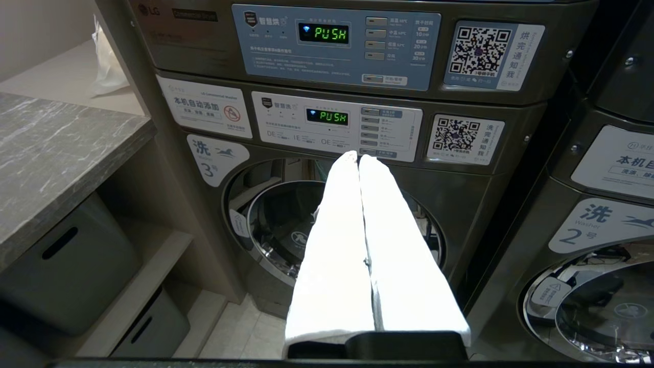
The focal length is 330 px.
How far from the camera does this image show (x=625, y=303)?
26.98 inches

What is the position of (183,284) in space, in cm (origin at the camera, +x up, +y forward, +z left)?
(-38.2, 133.7, 56.6)

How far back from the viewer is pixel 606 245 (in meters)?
0.57

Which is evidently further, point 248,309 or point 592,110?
point 248,309

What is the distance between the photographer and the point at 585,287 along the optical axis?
0.67 meters

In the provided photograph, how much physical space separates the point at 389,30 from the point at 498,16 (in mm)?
125

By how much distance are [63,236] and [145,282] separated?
27.9 cm

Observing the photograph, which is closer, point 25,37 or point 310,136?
point 310,136

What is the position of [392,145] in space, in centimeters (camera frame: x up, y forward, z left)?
(7.1, 55.7, -11.0)

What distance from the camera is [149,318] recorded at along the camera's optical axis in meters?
0.99

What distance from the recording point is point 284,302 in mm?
1143

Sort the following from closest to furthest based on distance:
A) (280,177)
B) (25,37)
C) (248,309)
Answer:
(280,177) → (25,37) → (248,309)

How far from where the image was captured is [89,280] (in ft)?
2.58

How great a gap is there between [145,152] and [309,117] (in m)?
0.44

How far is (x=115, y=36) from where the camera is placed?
0.57 m

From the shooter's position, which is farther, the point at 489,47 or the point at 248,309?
the point at 248,309

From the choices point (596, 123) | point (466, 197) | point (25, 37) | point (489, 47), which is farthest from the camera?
point (25, 37)

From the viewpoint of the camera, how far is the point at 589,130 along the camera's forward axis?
18.46 inches

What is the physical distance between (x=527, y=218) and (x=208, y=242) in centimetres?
83.4

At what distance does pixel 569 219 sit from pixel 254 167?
583 millimetres

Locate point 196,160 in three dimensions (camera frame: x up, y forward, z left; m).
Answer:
(0.062, 0.735, 0.282)

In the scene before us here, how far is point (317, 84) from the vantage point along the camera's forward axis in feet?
1.66

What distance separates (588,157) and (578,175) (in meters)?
0.04
